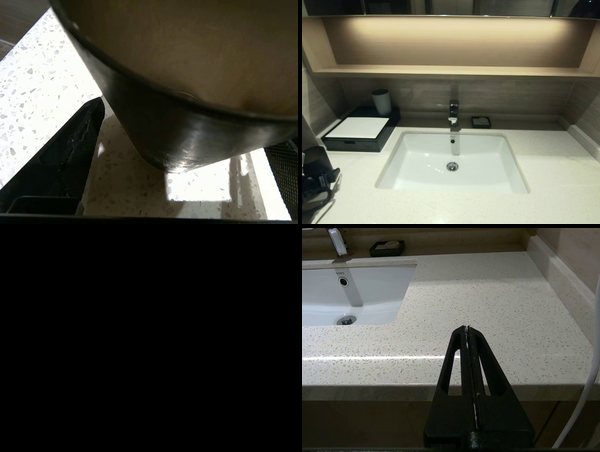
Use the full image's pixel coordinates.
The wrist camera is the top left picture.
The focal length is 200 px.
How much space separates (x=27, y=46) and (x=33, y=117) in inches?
2.62

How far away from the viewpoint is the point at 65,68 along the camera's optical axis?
164 millimetres

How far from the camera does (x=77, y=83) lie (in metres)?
0.159

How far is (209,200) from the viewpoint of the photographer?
12.4cm

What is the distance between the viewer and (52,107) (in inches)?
5.92

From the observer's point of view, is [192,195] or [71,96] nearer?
[192,195]

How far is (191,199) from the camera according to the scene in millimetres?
124

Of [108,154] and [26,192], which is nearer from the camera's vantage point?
[26,192]

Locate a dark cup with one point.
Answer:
(199,124)

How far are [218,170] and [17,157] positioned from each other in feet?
0.430

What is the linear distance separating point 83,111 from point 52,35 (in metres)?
0.113

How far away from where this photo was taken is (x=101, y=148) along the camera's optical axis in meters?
0.138

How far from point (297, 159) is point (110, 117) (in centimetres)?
11.2

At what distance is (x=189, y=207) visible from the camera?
0.401 feet

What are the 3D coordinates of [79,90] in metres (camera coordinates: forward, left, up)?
(0.156, 0.052, 0.016)

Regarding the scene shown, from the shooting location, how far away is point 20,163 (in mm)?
134

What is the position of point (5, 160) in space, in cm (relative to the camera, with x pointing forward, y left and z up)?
(13.5, 9.2, -3.1)
